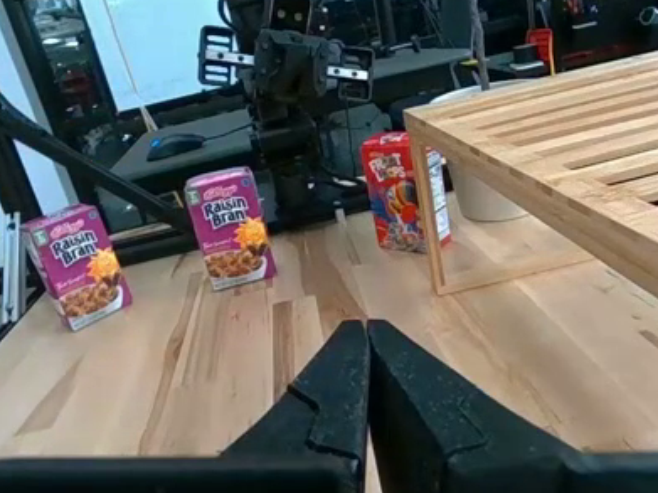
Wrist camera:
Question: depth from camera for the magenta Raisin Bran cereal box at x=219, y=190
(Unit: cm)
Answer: roughly 59.4 cm

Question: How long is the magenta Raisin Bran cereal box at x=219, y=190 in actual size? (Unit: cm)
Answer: roughly 12.8 cm

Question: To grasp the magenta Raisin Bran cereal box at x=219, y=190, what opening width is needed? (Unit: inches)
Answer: roughly 2.9 in

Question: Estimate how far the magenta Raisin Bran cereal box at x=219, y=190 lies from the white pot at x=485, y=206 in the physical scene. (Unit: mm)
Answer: roughly 304 mm

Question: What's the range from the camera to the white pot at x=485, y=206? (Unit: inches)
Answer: roughly 24.9 in

